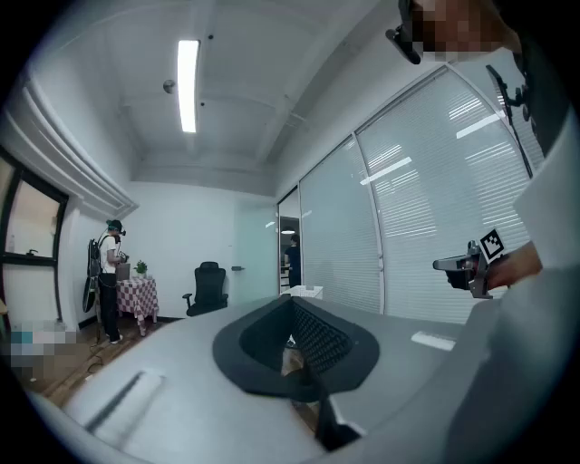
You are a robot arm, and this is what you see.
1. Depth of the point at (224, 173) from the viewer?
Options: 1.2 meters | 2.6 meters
2.6 meters
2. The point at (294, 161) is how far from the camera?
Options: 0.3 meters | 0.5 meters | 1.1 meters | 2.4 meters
2.4 meters
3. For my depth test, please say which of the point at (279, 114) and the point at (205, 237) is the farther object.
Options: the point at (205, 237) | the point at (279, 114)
the point at (205, 237)
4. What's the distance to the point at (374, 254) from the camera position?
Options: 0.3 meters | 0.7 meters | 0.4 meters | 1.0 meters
1.0 meters
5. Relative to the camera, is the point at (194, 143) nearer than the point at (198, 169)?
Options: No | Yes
Yes
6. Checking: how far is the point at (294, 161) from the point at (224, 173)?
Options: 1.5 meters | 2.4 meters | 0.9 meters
1.5 meters
